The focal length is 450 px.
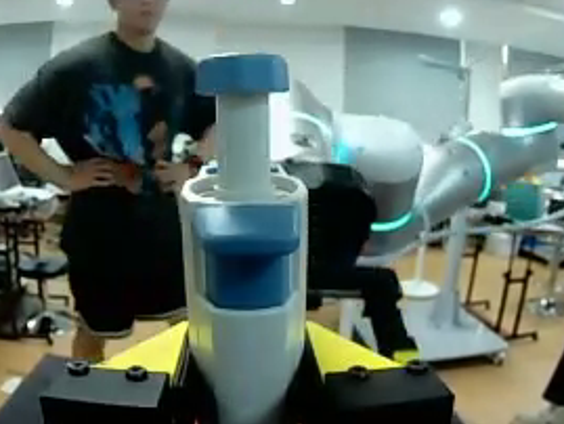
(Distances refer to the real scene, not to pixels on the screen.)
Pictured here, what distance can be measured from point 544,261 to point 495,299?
148.0 centimetres

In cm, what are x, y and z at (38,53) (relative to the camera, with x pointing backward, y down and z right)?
(-481.0, -197.0, -309.4)

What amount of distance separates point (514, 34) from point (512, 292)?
3434mm

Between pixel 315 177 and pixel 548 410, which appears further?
pixel 548 410

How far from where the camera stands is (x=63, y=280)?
10.079 ft

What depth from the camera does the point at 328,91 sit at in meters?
5.333

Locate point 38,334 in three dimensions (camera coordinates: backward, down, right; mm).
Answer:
(-2168, 726, -1334)

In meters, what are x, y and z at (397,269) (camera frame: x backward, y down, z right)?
(-3.910, 0.531, 1.038)

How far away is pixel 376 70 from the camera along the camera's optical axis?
17.666 ft

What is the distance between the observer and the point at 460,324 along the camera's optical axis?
248.5 cm

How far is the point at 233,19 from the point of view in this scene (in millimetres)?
4982

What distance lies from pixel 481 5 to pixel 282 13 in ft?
7.312

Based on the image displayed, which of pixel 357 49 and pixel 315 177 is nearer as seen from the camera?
pixel 315 177

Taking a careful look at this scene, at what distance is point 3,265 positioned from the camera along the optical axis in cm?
227.3

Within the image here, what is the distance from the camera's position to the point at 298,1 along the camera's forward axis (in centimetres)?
421.4

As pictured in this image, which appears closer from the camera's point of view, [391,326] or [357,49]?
[391,326]

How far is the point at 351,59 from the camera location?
5.321 metres

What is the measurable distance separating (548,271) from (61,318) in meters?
4.164

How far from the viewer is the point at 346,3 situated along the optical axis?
13.794 feet

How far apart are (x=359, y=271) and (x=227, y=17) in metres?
5.243

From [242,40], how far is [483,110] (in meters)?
3.402

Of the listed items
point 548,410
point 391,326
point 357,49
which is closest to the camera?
point 391,326

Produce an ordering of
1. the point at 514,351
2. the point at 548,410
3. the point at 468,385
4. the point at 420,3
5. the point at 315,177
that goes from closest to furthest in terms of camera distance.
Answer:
the point at 315,177, the point at 548,410, the point at 468,385, the point at 514,351, the point at 420,3
